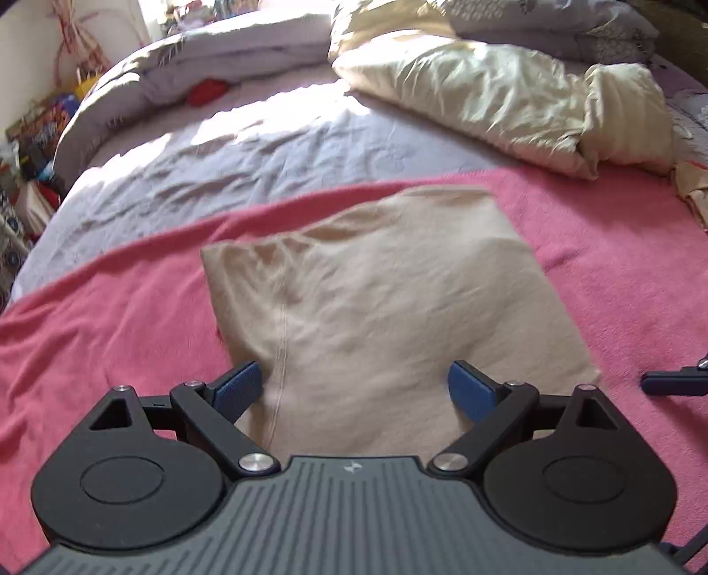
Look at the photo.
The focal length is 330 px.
distance the spot at pixel (218, 268) to the spot at pixel (246, 136) (meters) ... 0.330
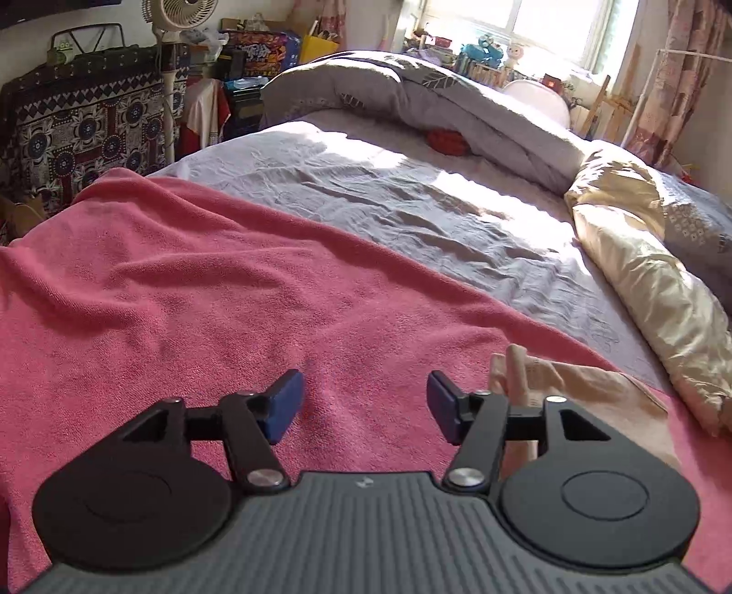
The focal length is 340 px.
distance the spot at pixel (651, 194) to the spot at pixel (214, 329) (meters) ... 0.867
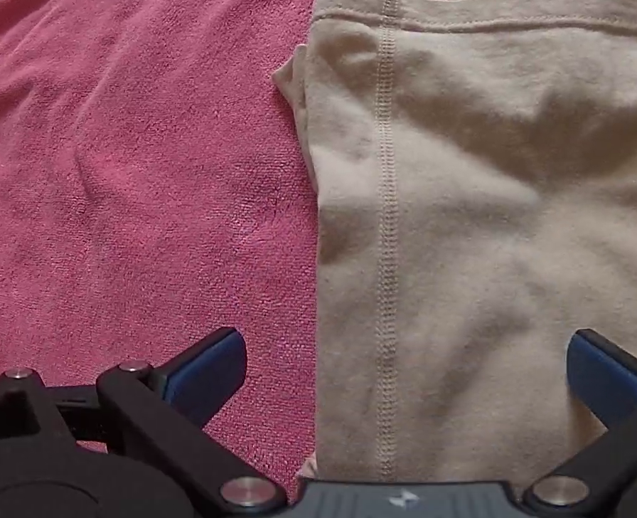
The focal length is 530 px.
distance the spot at pixel (411, 366) to the spot at pixel (102, 331) (meters) ... 0.134
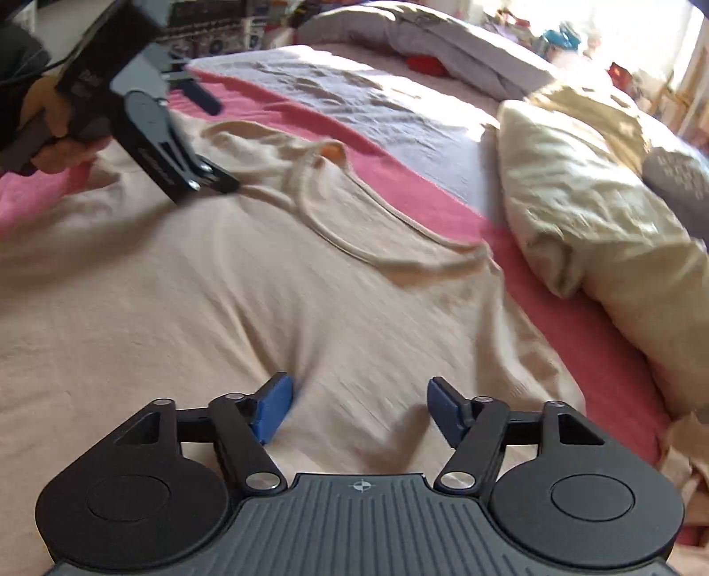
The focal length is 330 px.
distance the spot at pixel (305, 305) to the spot at pixel (493, 107) (meters) ... 0.660
